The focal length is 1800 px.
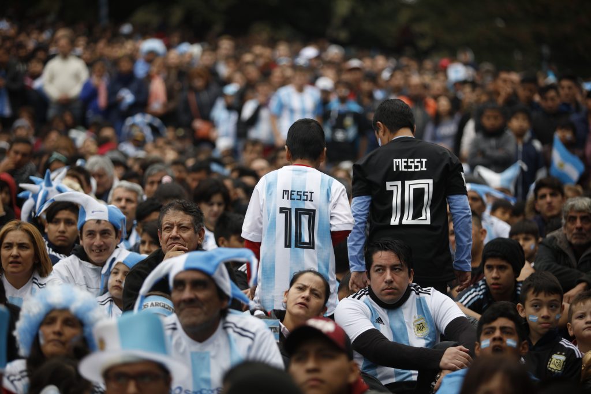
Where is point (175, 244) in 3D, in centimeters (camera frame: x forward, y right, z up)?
(1474, -99, -39)

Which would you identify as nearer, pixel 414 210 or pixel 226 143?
pixel 414 210

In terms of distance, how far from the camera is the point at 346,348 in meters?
10.5

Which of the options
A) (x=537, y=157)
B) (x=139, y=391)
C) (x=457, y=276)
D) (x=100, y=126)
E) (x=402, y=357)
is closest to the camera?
(x=139, y=391)

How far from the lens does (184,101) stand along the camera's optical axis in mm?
38750

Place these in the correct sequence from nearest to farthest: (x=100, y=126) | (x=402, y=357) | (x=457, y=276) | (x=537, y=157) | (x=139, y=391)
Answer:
1. (x=139, y=391)
2. (x=402, y=357)
3. (x=457, y=276)
4. (x=537, y=157)
5. (x=100, y=126)

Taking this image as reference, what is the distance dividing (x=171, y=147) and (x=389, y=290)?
18.9m

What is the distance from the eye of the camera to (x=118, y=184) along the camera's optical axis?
21.3m

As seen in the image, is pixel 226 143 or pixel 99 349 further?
pixel 226 143

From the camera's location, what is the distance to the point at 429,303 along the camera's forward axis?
45.9 ft

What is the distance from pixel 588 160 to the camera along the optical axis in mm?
27766

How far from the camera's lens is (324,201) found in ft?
47.7

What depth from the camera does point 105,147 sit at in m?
29.7

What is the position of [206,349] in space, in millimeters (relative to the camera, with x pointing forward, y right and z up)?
(10883, -537, -926)

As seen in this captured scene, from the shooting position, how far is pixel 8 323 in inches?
465

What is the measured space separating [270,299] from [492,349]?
2.80 metres

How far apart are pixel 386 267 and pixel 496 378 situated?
4937mm

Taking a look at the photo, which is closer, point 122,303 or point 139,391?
point 139,391

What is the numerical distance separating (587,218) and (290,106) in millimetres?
17680

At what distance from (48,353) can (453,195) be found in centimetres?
527

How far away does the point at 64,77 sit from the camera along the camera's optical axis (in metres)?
38.9

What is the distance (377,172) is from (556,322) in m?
2.01

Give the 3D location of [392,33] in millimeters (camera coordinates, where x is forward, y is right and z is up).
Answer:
(65500, 3524, 5954)
